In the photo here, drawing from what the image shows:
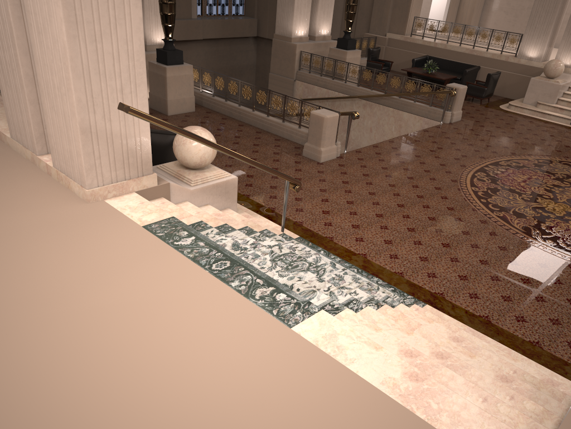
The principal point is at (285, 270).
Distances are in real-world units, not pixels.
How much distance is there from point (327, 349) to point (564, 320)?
11.5ft

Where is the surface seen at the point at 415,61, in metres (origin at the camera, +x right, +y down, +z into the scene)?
(4.11, -6.65, 15.59)

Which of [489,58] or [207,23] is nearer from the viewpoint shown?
[489,58]

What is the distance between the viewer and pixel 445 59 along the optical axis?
1567 cm

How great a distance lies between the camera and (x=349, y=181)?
8149 mm

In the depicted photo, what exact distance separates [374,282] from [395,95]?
8.57 meters

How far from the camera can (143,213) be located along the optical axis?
4485 millimetres

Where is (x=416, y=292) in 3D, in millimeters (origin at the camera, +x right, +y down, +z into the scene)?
(1472, 246, 5508)

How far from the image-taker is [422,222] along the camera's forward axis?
705 cm

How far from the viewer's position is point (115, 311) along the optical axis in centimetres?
327

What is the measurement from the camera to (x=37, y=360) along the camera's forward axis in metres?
2.84

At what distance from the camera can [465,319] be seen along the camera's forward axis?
17.0ft

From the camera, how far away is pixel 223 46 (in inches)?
824

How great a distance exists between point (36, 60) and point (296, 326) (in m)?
3.34

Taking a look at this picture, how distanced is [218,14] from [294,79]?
8402 millimetres

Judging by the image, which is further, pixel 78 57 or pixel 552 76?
pixel 552 76

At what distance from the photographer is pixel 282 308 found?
11.3ft

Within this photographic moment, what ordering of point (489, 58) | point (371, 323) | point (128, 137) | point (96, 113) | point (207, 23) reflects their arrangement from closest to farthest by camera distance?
point (371, 323) → point (96, 113) → point (128, 137) → point (489, 58) → point (207, 23)

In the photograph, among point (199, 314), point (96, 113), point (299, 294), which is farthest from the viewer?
point (96, 113)

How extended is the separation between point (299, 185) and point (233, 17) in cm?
1784

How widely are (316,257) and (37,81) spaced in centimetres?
323

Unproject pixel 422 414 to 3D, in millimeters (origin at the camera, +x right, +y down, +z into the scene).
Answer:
(766, 797, 2738)

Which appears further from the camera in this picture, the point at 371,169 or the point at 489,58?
the point at 489,58
